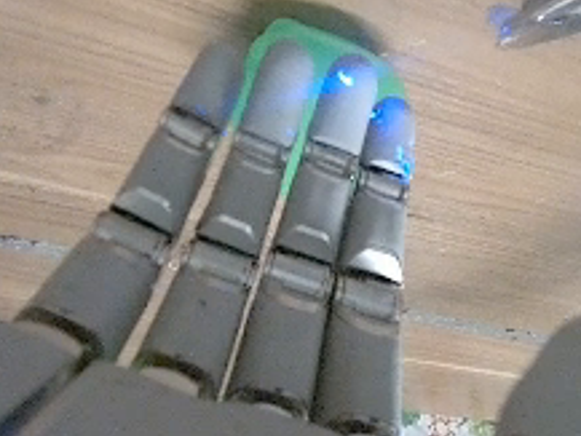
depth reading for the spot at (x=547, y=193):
35.1 centimetres.
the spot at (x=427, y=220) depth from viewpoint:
38.1 centimetres.
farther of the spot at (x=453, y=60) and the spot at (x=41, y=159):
The spot at (x=41, y=159).
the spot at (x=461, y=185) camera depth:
34.9 centimetres.
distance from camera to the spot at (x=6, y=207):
39.0 centimetres.
